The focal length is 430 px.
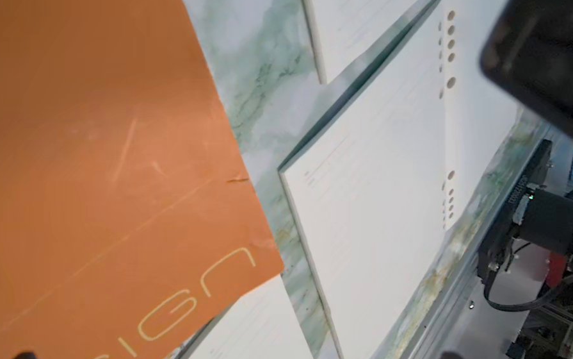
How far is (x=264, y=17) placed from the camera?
0.524ft

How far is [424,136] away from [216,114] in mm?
203

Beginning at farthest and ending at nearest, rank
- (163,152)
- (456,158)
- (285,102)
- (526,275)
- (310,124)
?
1. (526,275)
2. (456,158)
3. (310,124)
4. (285,102)
5. (163,152)

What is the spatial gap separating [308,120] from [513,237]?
0.459 m

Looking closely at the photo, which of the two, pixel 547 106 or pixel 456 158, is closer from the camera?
pixel 547 106

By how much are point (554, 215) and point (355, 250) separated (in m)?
0.371

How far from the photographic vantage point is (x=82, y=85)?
108 mm

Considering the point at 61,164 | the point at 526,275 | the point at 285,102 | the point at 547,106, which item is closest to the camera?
the point at 547,106

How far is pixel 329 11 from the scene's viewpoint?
0.188 meters

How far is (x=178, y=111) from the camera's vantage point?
0.137 m

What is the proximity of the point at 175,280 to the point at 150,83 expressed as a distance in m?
0.073

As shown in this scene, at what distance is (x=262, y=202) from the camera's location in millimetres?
198

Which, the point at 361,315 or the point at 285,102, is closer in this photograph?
the point at 285,102

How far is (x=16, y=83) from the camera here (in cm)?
9.6

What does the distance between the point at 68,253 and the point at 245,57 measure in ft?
0.291

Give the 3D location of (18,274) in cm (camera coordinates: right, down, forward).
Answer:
(-7.5, 2.5, 11.3)

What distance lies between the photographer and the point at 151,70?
0.123m

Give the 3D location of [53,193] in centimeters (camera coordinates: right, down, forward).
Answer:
(-6.5, 0.3, 11.3)

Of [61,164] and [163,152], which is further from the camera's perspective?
[163,152]

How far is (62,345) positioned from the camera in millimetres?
132

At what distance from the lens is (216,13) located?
5.59 inches

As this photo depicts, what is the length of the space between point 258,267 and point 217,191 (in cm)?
5.1

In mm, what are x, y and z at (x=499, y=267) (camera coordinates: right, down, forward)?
(252, 96, 579)
